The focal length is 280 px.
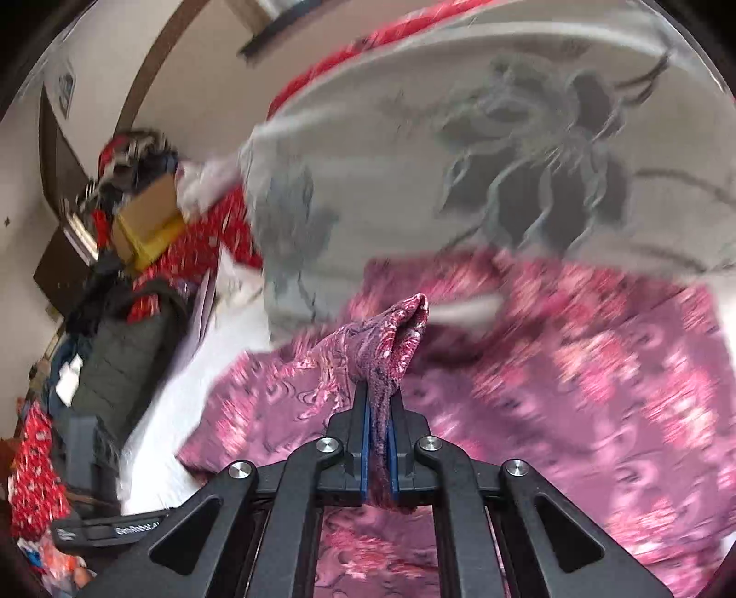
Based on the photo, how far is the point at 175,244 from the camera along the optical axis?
636 millimetres

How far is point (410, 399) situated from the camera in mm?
184

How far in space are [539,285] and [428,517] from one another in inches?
6.38

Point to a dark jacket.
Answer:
(124, 354)

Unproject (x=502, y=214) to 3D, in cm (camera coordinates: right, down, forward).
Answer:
(9.3, -7.1, 17.9)

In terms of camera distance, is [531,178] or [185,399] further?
[185,399]

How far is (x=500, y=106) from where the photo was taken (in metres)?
0.14

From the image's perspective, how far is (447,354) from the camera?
190 mm

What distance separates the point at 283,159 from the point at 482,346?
0.842 feet

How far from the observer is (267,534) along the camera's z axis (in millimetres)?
44

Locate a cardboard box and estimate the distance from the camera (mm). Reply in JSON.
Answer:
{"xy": [146, 216], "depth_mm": 586}

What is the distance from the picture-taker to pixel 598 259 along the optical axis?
0.15 m

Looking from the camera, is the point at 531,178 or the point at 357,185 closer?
the point at 531,178

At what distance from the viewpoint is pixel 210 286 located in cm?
56.4

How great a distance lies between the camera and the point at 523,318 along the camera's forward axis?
170 mm

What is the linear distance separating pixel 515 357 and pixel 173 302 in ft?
2.07

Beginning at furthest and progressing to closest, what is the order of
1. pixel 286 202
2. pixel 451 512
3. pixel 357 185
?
pixel 286 202 > pixel 357 185 > pixel 451 512

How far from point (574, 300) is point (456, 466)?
0.15m

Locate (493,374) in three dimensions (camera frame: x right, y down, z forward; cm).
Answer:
(8.0, 4.0, 17.1)
